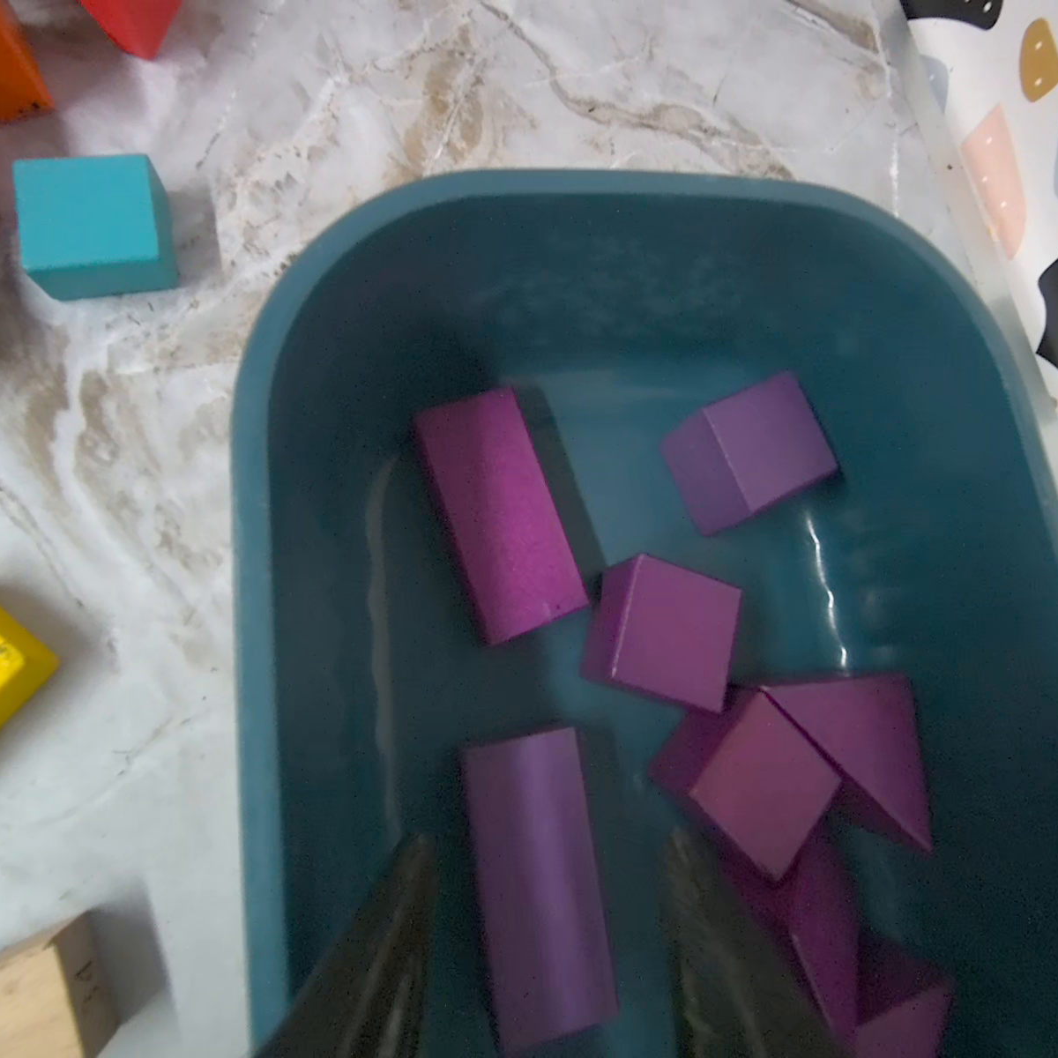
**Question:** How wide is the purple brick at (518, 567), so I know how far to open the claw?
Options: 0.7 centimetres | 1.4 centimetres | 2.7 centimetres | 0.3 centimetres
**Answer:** 2.7 centimetres

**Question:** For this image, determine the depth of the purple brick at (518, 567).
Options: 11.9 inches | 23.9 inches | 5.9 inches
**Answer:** 5.9 inches

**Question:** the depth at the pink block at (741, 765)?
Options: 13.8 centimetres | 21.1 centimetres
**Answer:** 13.8 centimetres

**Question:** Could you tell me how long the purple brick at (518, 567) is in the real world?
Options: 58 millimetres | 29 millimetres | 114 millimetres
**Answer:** 58 millimetres

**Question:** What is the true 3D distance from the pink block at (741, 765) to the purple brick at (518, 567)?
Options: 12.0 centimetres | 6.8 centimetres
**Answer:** 6.8 centimetres

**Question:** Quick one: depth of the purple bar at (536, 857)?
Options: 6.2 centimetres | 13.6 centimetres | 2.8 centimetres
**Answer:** 13.6 centimetres

